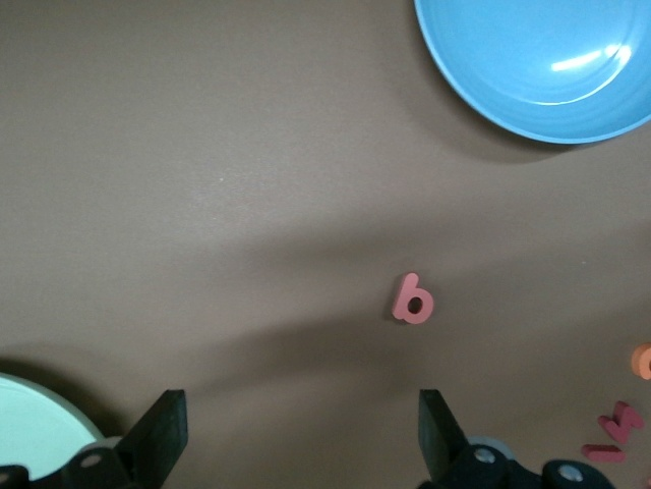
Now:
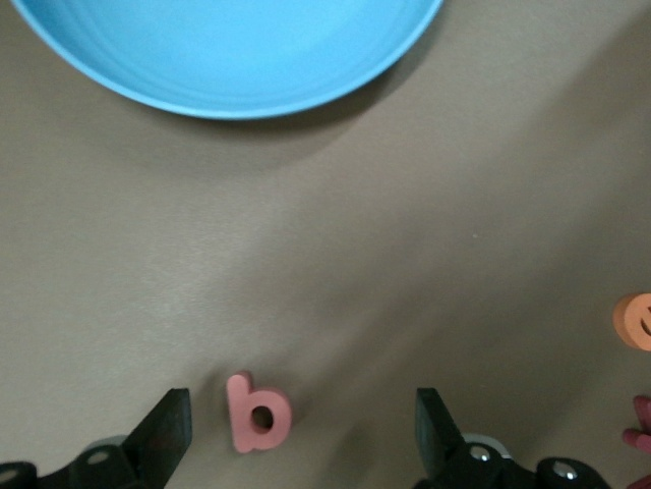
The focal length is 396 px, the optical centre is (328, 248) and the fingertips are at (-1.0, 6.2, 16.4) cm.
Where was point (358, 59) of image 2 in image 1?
[563, 121]
